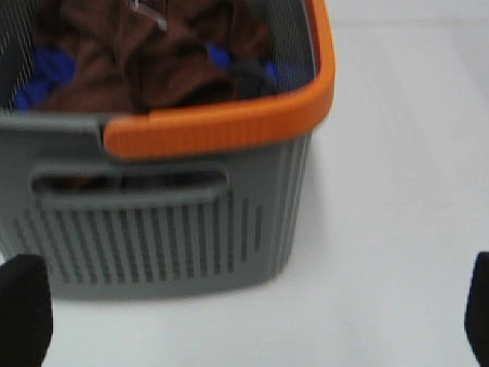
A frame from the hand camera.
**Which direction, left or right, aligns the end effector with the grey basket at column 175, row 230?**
Left.

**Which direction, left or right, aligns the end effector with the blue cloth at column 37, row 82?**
Left.

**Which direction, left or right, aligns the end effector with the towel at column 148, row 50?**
Left.

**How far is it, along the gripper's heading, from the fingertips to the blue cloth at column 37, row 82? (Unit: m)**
Roughly 0.383 meters.

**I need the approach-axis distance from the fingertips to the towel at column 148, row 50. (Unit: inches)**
Roughly 13.5 inches.

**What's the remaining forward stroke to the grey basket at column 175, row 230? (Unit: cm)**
Roughly 22.6 centimeters.

